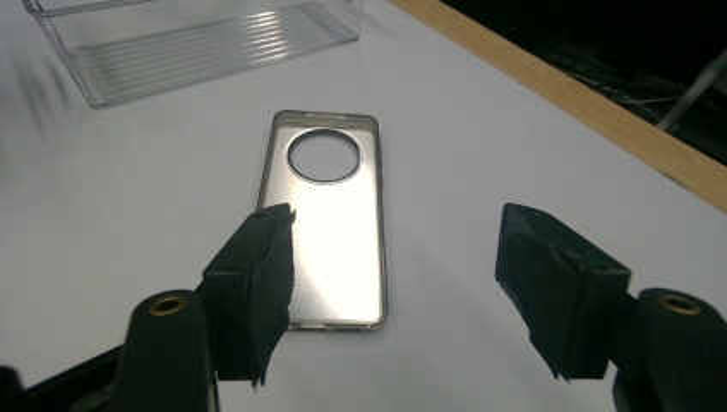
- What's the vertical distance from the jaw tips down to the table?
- 10.4cm
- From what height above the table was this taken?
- 19.5cm
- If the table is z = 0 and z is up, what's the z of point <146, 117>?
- 0.0cm
